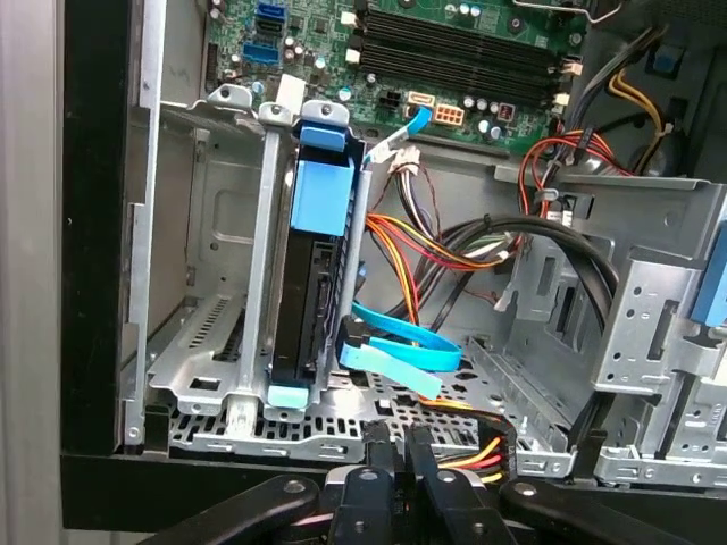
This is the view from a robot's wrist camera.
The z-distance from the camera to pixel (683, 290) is 19.4 centimeters.
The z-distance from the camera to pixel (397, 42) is 28.7 centimeters.
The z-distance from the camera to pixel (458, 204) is 33.9 centimeters.
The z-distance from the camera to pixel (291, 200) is 17.6 centimeters.
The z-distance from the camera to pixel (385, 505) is 9.7 centimeters.
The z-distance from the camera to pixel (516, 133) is 31.5 centimeters.
